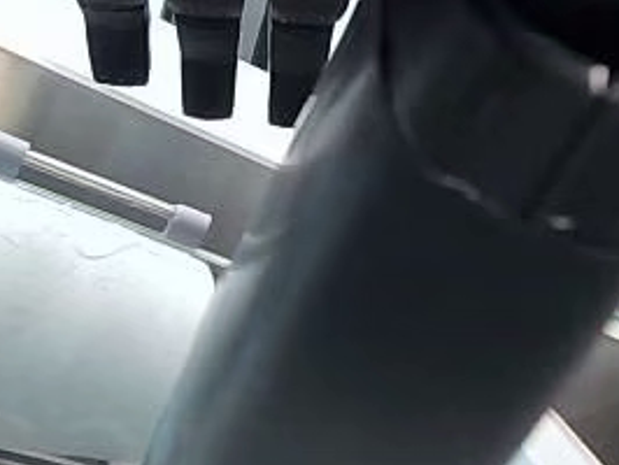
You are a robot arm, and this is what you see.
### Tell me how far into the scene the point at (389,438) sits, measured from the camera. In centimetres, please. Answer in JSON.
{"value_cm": 7}

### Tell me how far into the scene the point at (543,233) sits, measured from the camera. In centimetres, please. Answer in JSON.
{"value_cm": 6}

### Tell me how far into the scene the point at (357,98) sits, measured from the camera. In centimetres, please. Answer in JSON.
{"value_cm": 6}

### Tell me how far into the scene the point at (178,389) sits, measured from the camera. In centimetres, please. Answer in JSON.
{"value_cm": 9}

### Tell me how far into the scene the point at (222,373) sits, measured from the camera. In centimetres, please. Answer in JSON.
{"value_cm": 8}

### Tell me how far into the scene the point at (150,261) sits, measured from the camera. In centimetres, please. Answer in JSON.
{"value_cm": 27}

